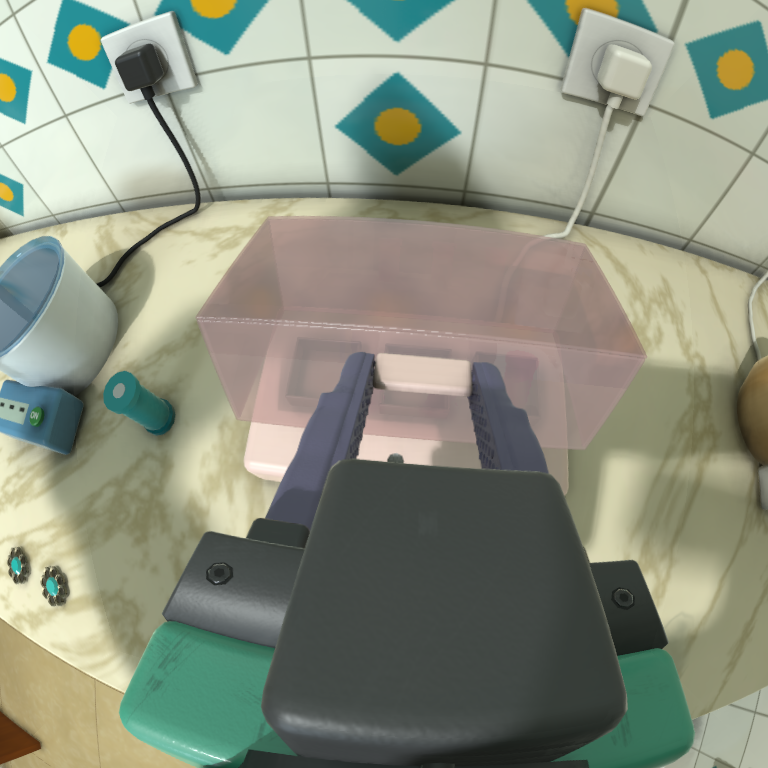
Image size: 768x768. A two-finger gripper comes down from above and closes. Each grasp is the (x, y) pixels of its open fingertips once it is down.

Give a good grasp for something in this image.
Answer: [[124, 434], [157, 376]]

